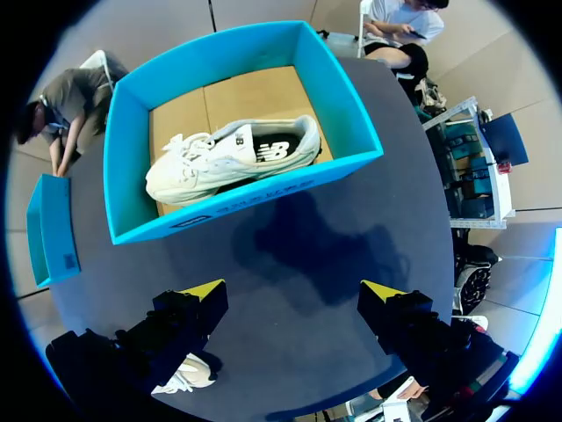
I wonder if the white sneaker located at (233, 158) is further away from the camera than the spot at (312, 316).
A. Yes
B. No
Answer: B
